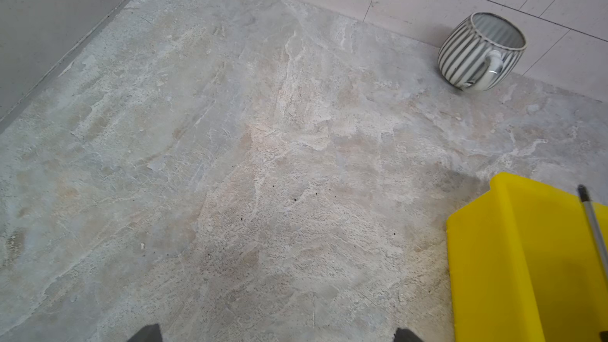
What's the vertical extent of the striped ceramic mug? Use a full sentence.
The striped ceramic mug stands 7.8 cm high.
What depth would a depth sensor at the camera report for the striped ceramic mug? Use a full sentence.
The range from the camera to the striped ceramic mug is 34.1 cm.
